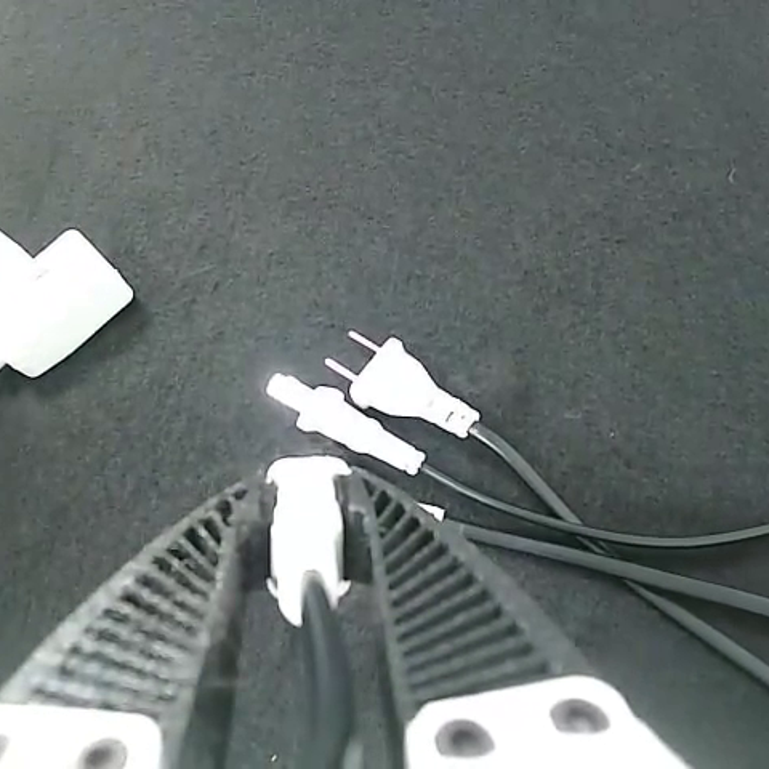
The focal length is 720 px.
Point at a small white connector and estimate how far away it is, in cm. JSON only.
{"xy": [394, 385], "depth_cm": 22.2}
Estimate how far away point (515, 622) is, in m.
0.089
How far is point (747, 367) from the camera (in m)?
0.225
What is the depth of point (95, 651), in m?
0.085
